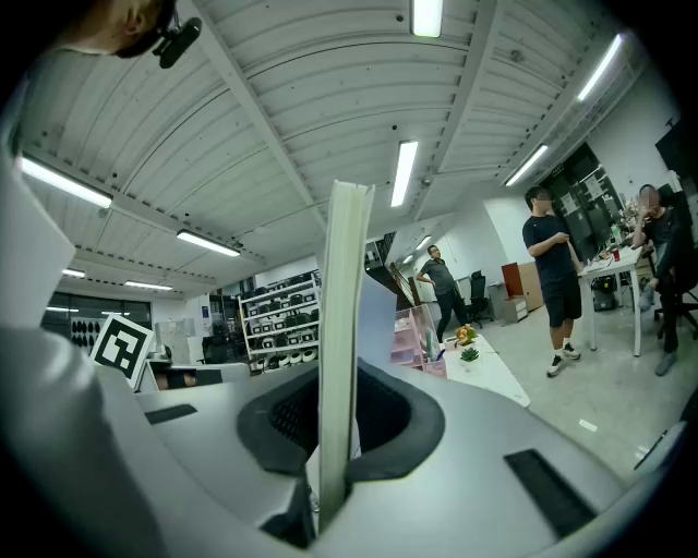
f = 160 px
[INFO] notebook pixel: (341, 326)
